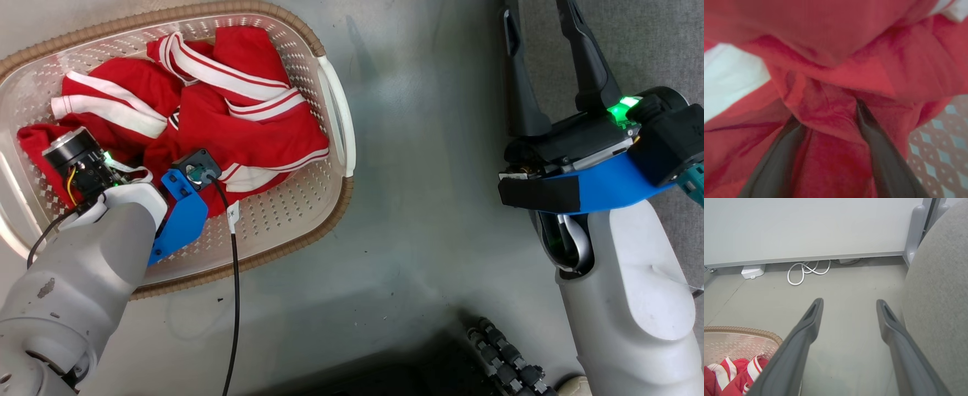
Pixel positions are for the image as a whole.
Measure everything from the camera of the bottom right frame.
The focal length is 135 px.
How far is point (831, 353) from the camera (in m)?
0.38
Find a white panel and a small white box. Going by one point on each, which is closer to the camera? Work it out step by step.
White panel: pixel (799, 225), depth ≈ 47.4 cm
Small white box: pixel (753, 271), depth ≈ 62.4 cm
Compare the depths: 47.4 < 62.4
Closer to the camera: white panel
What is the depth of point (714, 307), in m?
0.53
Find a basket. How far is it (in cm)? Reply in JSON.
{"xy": [730, 331], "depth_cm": 26.8}
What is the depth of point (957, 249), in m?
0.14
